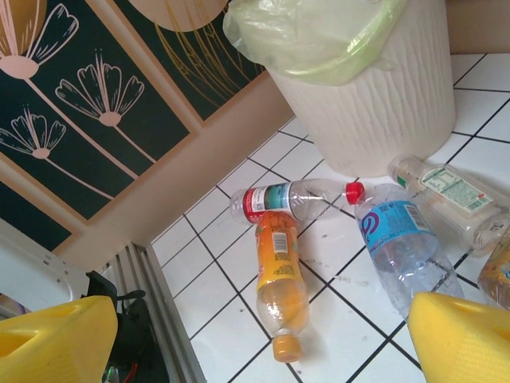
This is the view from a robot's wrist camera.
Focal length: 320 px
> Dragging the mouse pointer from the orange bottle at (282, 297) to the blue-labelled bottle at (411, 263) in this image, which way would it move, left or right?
right
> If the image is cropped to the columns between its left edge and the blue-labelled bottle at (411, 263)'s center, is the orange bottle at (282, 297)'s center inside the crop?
yes
